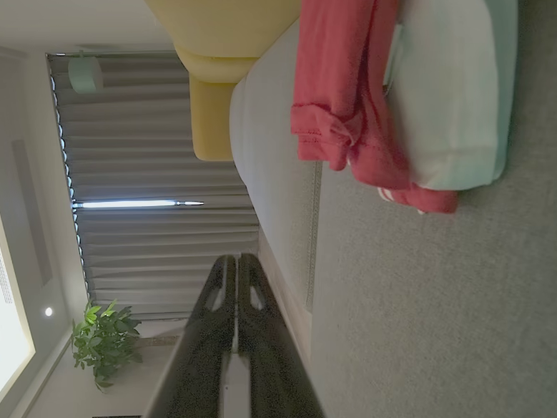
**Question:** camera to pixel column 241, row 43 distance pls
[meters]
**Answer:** Roughly 1.127 meters.

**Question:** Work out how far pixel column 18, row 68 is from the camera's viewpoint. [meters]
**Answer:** Roughly 3.117 meters.

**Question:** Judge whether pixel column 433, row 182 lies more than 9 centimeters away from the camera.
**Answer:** Yes.

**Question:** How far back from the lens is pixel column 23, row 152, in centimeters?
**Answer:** Roughly 317.1 centimeters.

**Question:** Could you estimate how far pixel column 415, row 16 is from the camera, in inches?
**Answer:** Roughly 6.2 inches.

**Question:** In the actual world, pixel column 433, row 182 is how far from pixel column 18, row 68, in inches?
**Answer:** Roughly 161.7 inches.

